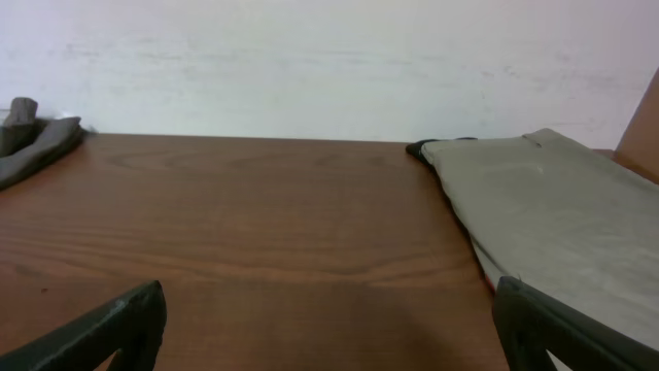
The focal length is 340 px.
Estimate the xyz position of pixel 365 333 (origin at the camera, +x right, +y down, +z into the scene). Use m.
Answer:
(0.032, 0.123, 0.275)

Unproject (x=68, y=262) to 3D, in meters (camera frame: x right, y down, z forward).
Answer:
(-0.258, 0.078, 0.331)

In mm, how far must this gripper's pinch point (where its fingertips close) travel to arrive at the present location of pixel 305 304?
217

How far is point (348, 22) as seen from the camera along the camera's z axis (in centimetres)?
49.9

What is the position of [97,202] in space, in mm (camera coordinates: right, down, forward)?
(-292, 23, 421)

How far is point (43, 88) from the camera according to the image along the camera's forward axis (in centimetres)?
56.7

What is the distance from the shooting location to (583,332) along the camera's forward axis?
0.212ft

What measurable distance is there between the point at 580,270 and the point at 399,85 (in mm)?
353

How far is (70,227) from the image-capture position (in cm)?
37.8

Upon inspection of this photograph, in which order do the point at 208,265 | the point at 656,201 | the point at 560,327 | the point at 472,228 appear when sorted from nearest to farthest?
the point at 560,327
the point at 208,265
the point at 472,228
the point at 656,201

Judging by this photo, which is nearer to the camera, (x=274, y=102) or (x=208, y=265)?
(x=208, y=265)

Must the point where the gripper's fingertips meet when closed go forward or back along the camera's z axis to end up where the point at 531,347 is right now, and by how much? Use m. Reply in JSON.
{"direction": "back", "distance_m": 0.017}

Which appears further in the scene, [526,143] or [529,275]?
[526,143]

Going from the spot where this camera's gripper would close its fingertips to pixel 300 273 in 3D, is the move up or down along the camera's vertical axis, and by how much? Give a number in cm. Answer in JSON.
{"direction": "down", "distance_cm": 5.3}

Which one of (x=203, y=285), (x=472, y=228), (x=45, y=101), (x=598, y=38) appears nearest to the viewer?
(x=203, y=285)

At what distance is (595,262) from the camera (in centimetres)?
33.8

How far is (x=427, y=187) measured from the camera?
480 mm

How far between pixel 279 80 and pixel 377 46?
164 millimetres

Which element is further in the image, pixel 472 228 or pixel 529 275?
pixel 472 228

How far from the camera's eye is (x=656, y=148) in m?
0.54

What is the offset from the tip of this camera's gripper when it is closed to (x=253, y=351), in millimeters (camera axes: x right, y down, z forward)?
(-56, 95, 163)

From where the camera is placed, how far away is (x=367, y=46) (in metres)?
0.51

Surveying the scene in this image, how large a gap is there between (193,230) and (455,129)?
45.0 cm

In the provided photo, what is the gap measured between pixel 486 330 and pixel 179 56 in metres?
0.56

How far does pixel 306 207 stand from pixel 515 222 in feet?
0.82

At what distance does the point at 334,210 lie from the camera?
42.2 centimetres

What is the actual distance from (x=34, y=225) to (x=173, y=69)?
298mm
